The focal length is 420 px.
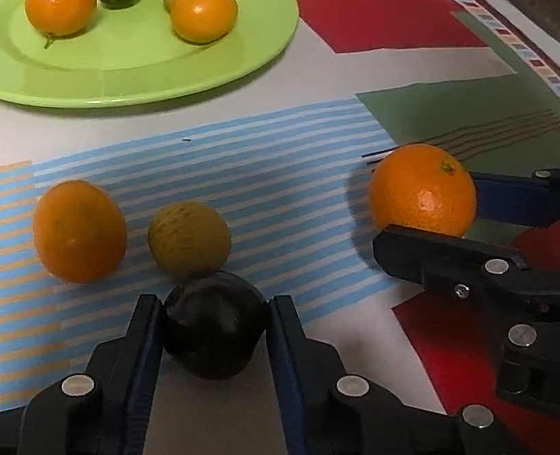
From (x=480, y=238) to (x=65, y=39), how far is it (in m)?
0.24

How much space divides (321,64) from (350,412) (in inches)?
7.93

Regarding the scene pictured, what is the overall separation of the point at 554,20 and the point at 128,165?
508mm

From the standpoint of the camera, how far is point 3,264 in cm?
12.6

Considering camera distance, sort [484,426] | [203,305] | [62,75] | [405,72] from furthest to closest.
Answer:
[405,72] → [62,75] → [203,305] → [484,426]

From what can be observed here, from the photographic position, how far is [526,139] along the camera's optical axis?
0.24 m

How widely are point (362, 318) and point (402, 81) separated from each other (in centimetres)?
15.9

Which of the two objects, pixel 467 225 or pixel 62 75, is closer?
pixel 467 225

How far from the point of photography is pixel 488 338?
0.10m

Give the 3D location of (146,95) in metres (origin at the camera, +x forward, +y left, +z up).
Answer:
(0.159, 0.053, 0.054)

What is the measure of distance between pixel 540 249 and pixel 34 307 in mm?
227

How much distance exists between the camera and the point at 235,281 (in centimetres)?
11.3

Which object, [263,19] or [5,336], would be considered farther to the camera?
[263,19]

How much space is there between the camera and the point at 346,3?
11.31 inches

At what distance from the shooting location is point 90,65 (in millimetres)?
185

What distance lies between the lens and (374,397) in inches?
3.02

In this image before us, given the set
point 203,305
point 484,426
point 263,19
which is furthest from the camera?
point 263,19

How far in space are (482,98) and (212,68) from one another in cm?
18.6

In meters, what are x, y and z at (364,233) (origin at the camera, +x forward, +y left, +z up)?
(0.169, -0.034, -0.003)

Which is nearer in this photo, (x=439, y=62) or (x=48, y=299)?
(x=48, y=299)

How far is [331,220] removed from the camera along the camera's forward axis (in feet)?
0.56

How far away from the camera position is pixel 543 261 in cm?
18.6

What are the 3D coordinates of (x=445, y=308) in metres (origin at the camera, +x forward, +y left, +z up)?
(0.158, -0.067, -0.033)
